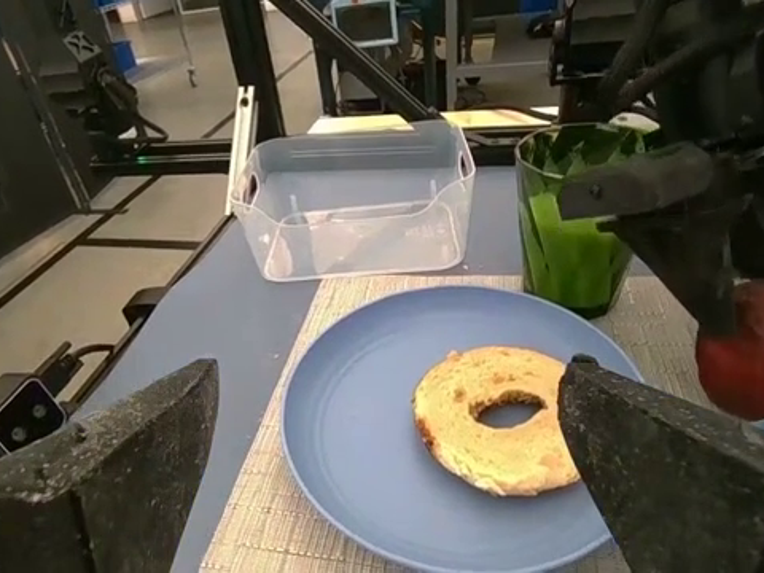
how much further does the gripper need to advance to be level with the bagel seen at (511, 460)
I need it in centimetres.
10 cm
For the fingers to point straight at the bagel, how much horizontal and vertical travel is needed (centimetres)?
right 7 cm and down 11 cm
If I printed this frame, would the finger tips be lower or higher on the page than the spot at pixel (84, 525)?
higher
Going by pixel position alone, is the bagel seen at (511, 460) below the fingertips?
yes
